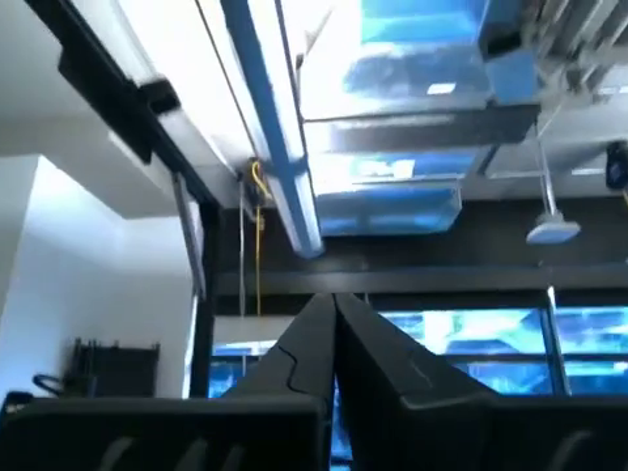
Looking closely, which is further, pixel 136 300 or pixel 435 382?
pixel 136 300

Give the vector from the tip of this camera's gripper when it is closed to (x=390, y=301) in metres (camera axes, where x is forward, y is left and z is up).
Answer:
(3.912, -0.707, -0.601)

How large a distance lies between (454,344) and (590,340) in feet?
3.792

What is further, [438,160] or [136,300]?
[136,300]

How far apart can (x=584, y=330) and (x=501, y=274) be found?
0.879 metres

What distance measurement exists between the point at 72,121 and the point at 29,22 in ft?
2.715

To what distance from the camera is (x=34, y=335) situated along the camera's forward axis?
2892 millimetres

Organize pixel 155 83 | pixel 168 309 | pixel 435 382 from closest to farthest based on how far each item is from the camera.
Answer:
pixel 435 382, pixel 155 83, pixel 168 309

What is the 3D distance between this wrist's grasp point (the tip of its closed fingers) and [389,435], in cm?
4.8

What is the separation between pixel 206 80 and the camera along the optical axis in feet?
7.556

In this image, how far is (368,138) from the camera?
2298 mm

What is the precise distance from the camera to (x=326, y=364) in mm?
68

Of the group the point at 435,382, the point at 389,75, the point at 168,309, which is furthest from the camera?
the point at 168,309

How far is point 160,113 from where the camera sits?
0.647 m

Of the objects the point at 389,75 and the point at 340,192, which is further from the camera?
the point at 340,192

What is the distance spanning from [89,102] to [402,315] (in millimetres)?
3677

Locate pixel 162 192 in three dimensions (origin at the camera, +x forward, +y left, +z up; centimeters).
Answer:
(364.7, 132.0, 37.1)

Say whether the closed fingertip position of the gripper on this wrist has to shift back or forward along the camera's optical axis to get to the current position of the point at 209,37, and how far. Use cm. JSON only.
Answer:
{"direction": "forward", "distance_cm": 100.0}

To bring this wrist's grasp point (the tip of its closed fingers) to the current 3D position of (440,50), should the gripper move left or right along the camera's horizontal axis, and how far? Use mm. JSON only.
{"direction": "right", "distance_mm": 462}

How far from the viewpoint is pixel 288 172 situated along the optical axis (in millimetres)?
1780

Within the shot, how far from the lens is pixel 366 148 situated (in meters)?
2.396

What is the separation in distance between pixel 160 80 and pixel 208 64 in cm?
175.1

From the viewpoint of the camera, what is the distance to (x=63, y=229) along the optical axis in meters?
3.241

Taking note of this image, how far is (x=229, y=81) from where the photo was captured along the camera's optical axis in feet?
4.188

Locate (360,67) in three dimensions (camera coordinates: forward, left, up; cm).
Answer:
(168.8, -18.2, 66.6)

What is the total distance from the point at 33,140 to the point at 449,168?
291.9 cm

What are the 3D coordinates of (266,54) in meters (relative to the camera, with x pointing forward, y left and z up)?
(1.159, 0.132, 0.498)
